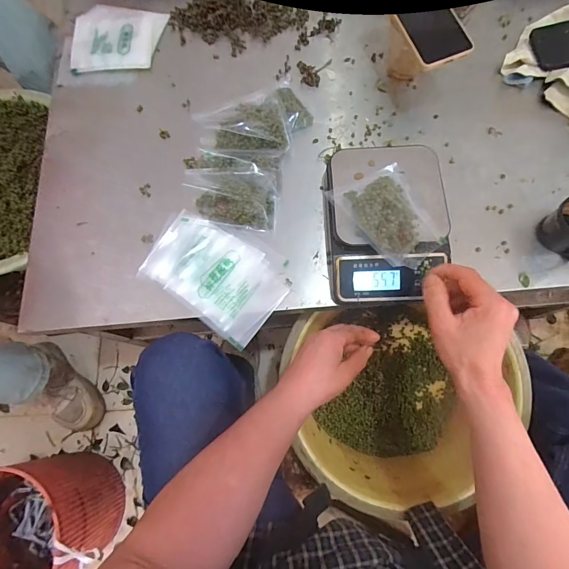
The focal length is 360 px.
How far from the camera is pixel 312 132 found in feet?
1.866

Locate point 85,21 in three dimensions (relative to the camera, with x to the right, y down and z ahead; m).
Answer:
(-0.354, -0.470, 0.641)

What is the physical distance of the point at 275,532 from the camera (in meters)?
0.407

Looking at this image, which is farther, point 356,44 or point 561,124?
point 356,44

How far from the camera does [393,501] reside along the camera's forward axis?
1.738 feet

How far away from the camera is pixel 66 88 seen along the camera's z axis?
24.70 inches

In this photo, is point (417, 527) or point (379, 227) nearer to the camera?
point (379, 227)

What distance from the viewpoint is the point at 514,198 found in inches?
20.38

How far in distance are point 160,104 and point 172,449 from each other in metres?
0.533

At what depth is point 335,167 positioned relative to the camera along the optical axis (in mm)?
486

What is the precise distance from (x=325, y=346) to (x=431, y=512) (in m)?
0.312

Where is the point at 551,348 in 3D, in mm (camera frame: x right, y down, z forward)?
(683, 164, 902)

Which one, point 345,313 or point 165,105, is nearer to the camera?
point 165,105

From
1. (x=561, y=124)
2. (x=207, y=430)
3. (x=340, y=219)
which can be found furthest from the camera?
(x=561, y=124)

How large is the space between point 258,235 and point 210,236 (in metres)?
0.069

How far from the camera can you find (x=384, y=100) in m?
0.582

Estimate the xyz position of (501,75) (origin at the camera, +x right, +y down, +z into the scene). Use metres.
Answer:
(0.353, -0.339, 0.574)

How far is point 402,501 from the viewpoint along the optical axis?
53.0 centimetres

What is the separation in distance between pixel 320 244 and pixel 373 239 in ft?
0.329

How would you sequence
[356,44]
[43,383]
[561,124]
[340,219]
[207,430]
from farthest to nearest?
1. [43,383]
2. [356,44]
3. [561,124]
4. [340,219]
5. [207,430]

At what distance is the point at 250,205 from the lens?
0.502m

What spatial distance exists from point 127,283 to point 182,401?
189 millimetres

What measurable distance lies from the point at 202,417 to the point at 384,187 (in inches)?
13.69
